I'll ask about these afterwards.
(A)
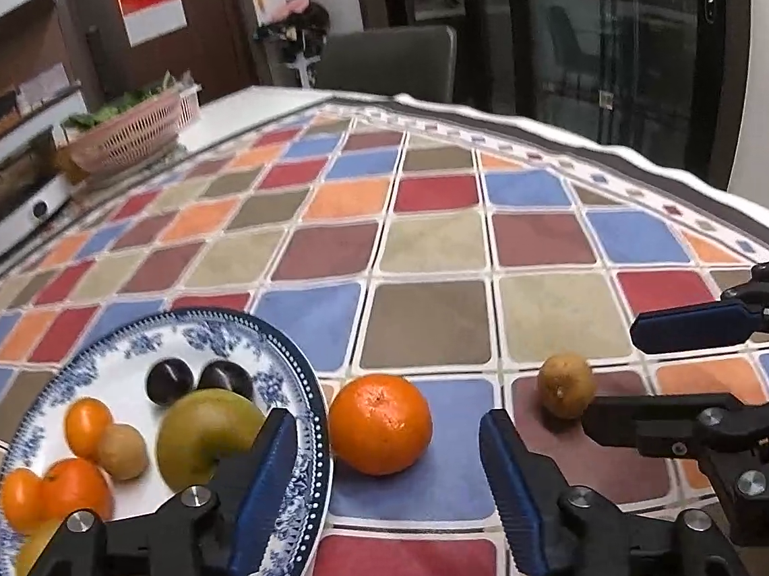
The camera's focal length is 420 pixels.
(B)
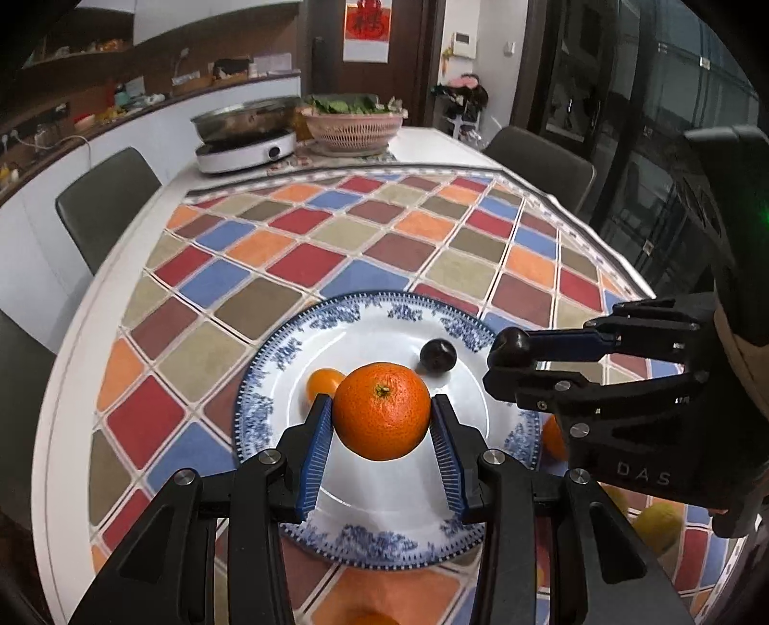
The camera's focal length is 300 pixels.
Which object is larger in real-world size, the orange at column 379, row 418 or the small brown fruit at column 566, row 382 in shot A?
the orange

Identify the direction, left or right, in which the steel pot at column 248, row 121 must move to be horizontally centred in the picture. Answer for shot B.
right

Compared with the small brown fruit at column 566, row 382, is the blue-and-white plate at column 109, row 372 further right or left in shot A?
left

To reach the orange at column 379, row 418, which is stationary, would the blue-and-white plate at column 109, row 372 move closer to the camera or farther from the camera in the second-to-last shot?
closer

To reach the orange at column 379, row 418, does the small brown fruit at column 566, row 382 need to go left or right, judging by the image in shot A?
left

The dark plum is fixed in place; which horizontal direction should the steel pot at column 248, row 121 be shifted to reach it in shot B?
right

